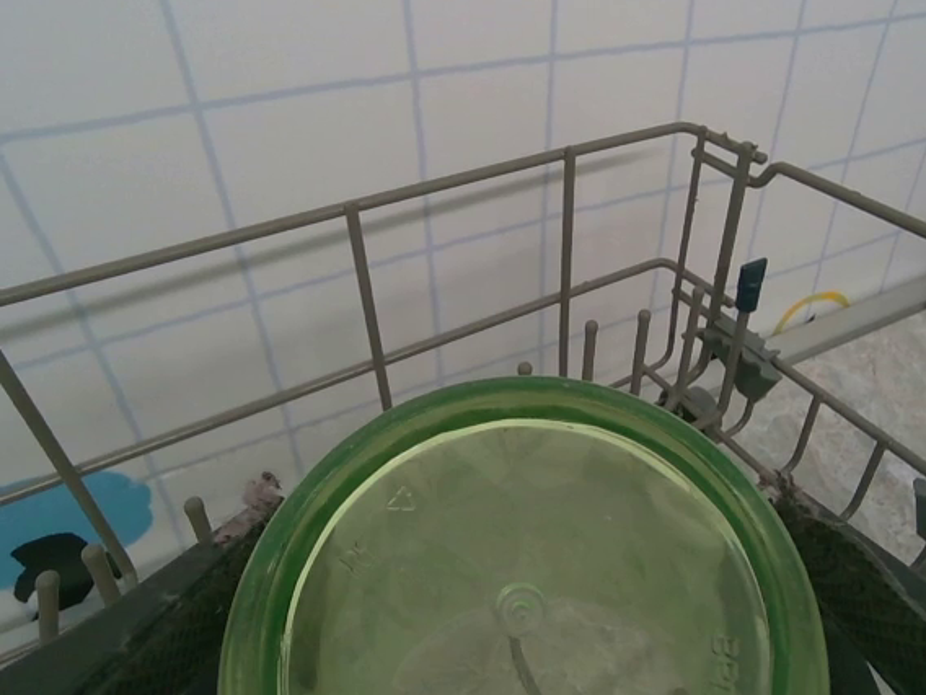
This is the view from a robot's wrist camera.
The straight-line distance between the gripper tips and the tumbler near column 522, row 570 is 0.9 centimetres.
